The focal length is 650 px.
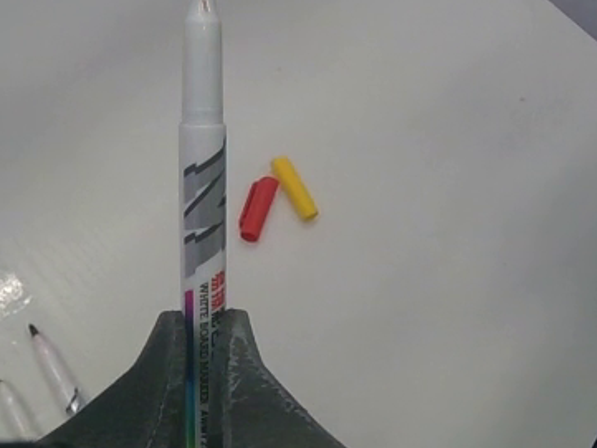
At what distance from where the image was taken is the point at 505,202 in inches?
17.94

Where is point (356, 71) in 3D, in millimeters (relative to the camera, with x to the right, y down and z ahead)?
(41, -109, 466)

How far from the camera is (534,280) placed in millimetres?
431

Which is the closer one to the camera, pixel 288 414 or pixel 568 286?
pixel 288 414

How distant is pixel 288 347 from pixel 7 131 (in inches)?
7.70

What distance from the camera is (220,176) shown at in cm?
13.2

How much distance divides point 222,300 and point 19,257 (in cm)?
21.5

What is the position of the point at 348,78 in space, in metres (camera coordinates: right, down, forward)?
(0.034, -0.103, 0.461)

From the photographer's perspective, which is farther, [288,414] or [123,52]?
[123,52]

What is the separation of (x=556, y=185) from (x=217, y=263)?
0.406 metres

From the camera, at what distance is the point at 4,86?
35.7cm

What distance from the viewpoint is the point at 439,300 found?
1.297 feet

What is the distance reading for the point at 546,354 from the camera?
0.404 metres

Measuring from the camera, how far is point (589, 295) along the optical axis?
44.1 cm

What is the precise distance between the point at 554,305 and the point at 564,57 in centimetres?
24.9

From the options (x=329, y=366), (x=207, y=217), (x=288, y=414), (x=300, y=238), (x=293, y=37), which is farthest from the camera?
(x=293, y=37)

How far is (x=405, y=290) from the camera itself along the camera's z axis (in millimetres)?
390

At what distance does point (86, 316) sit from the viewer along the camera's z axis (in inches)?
12.28

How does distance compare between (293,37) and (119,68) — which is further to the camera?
(293,37)

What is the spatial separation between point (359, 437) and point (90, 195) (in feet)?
0.629

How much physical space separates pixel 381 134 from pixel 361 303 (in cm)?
13.0

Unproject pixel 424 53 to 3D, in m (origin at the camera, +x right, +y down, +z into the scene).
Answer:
(0.096, -0.131, 0.503)

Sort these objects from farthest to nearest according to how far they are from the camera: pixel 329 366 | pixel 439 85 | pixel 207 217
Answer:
pixel 439 85, pixel 329 366, pixel 207 217
